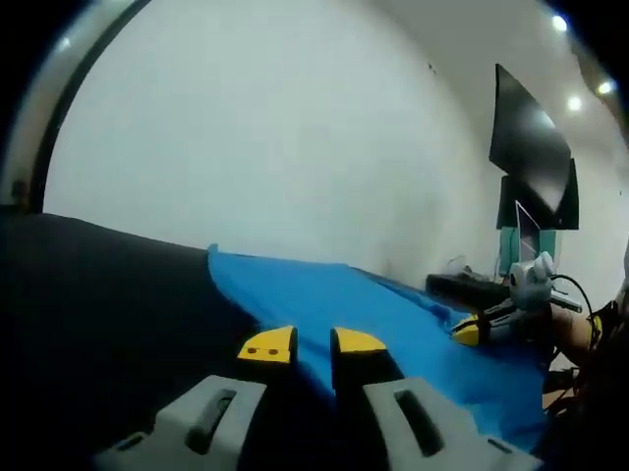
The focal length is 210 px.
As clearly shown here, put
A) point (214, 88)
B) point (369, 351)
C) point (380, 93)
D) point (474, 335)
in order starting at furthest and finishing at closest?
point (380, 93) → point (214, 88) → point (474, 335) → point (369, 351)

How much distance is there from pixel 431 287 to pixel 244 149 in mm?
1328

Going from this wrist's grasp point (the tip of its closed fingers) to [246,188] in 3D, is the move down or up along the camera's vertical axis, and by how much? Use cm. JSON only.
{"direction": "up", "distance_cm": 18.8}

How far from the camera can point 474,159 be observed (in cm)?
144.5

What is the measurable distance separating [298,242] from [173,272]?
1.476 feet

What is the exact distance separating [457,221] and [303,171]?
1316 mm

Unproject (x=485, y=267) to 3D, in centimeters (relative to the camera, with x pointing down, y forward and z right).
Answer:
(36.2, 183.9, 192.7)

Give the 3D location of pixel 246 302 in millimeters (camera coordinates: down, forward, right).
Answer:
(83, 240, -91)

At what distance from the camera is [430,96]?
39.93 inches

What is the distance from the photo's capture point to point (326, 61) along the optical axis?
61.2 centimetres

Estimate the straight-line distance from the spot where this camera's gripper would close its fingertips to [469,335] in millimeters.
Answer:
261

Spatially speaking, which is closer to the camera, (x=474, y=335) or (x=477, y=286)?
(x=474, y=335)

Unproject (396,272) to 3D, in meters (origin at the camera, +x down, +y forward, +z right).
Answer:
(0.187, 1.019, 0.401)

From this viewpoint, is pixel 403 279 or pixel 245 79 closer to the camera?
pixel 245 79

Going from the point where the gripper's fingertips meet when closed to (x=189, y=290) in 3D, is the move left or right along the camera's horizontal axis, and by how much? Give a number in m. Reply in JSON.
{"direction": "left", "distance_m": 0.168}

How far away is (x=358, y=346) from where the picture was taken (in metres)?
0.087

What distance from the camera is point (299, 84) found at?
0.581 metres

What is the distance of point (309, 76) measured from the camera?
1.940 ft

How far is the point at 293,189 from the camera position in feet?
2.122

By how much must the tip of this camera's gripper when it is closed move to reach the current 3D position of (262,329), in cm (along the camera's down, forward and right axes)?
(4.3, 6.4, -5.4)

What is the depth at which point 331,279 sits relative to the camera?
18.83 inches

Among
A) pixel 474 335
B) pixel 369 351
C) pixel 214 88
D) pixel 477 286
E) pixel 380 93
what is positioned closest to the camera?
pixel 369 351

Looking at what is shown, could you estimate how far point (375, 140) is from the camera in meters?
0.799

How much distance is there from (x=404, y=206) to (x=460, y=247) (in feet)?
3.103

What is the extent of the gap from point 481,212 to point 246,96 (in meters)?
2.243

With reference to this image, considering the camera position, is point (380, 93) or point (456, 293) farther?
point (456, 293)

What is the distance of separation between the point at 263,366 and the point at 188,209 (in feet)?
1.788
